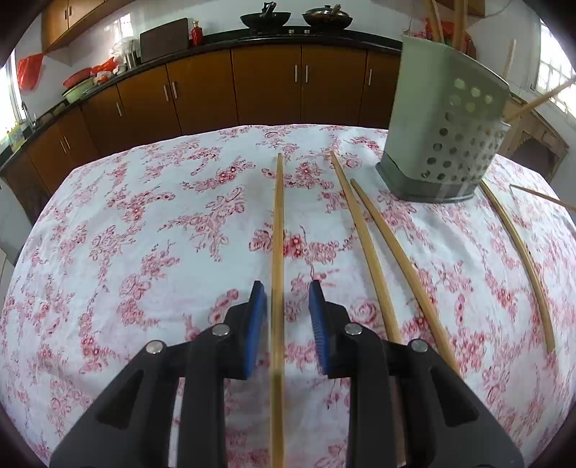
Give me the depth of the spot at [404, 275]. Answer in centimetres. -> 13.6
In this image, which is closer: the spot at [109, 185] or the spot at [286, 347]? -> spot at [286, 347]
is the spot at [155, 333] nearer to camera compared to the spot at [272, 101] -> Yes
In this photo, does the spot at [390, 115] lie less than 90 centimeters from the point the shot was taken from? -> No
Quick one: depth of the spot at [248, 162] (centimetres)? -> 22.0
